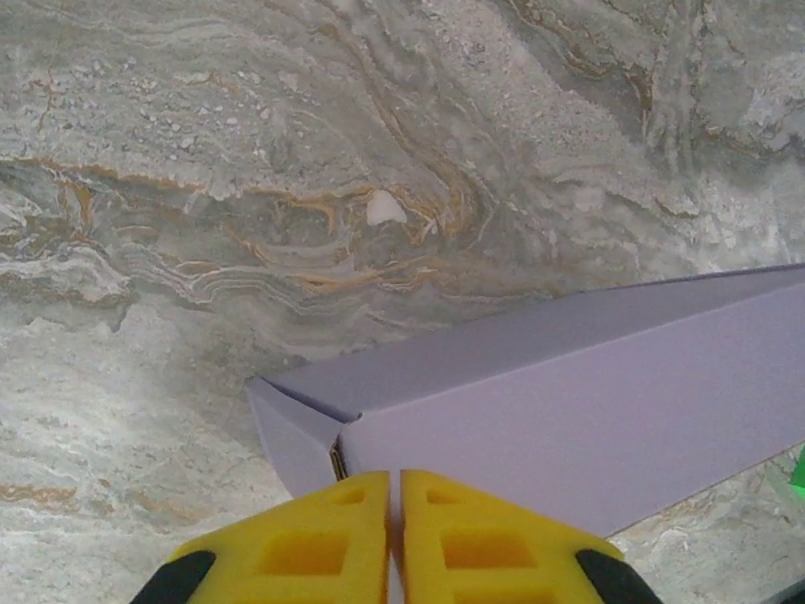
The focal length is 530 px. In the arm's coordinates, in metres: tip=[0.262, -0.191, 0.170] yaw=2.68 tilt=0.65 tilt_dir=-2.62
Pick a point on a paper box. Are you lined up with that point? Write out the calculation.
Paper box: at (593, 408)
Where the gripper would land if lowered straight down: (271, 414)
Offset right in the image ~ 0.064 m
Offset up in the image ~ 0.011 m
Image right, in the arm's axes = (cos(yaw), sin(yaw)) = (cos(2.68), sin(2.68)) = (-0.895, 0.445)
Image up, in the arm's axes = (-sin(yaw), cos(yaw)) = (-0.445, -0.895)
Move = offset right * image right + offset up * image up = 0.064 * (-0.895, 0.445) + 0.011 * (-0.445, -0.895) = (-0.062, 0.019) m
Goal = tip + move = (0.262, -0.191) + (-0.062, 0.019) = (0.200, -0.172) m
Distance to move = sqrt((-0.062)**2 + 0.019**2) = 0.065 m
Lined up (within 0.02 m)? 0.065 >= 0.02, so no
